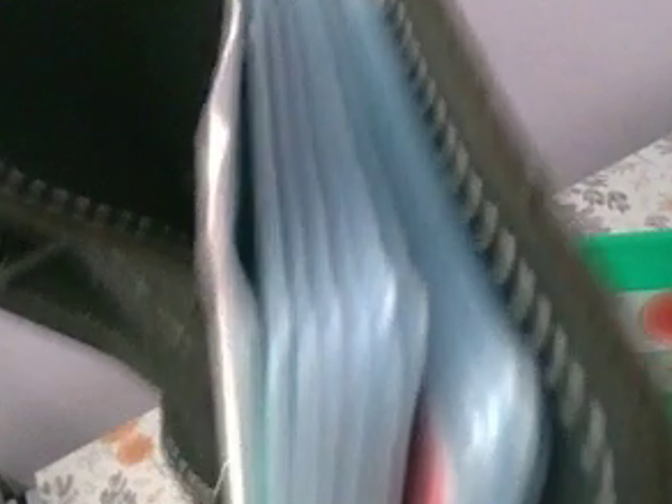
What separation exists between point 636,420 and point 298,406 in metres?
0.020

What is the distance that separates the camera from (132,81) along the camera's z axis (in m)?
0.118

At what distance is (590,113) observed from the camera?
0.855m

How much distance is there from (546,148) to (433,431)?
813mm

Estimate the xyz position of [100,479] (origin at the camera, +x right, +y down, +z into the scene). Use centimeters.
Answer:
(-17.0, 16.5, 70.1)

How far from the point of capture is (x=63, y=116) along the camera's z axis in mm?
115

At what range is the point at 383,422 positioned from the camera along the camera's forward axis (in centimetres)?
6.0

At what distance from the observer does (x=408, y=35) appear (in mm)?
80

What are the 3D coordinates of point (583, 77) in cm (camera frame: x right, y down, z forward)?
(20.5, -14.3, 83.5)

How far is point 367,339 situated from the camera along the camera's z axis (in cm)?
5.9

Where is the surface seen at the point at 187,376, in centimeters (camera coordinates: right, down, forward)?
(-2.3, 1.9, 15.0)

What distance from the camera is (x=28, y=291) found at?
0.165m

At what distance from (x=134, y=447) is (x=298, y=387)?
689 mm

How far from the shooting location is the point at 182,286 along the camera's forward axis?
0.428ft

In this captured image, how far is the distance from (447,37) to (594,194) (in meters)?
0.753

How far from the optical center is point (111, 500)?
0.680 m
